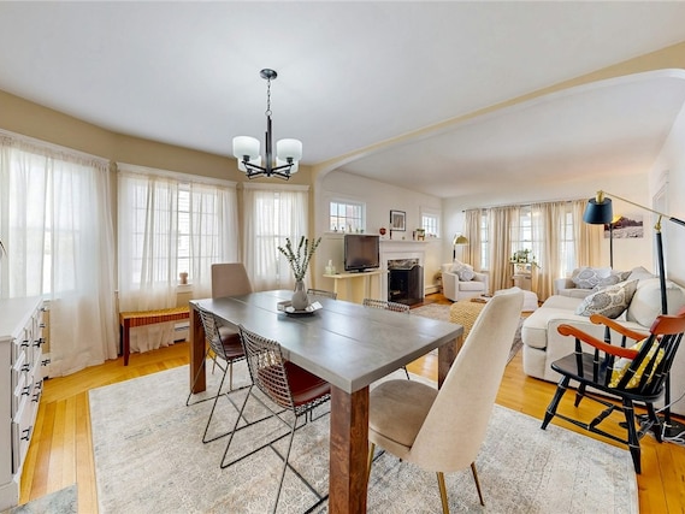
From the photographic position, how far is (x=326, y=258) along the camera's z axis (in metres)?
4.88

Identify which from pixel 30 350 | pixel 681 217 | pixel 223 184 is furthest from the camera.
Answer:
pixel 223 184

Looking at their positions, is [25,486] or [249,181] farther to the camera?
[249,181]

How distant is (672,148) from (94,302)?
660 cm

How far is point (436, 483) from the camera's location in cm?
149

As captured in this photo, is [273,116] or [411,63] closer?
[411,63]

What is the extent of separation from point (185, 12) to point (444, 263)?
7569 millimetres

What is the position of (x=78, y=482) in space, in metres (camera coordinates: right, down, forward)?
(-1.41, 1.21, 1.52)

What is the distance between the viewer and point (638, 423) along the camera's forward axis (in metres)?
1.95

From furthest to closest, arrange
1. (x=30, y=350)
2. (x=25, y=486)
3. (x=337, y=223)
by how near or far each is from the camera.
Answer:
(x=337, y=223), (x=30, y=350), (x=25, y=486)

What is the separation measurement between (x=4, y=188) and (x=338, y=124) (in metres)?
3.01

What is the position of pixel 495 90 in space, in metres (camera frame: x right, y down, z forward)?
(1.27, -1.38, 2.37)

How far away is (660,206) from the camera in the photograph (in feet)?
13.1

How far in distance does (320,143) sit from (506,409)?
3359 mm

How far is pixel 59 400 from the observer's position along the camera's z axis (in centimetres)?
230

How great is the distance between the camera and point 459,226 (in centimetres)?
762

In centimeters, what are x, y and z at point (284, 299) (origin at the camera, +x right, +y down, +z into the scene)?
(-53, 38, 259)

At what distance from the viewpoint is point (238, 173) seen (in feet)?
13.9

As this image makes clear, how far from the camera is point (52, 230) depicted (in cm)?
269

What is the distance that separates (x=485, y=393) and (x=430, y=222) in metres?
6.97

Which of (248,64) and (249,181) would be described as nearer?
(248,64)

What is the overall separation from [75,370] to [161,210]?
1893 millimetres

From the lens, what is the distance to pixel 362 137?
3442 mm
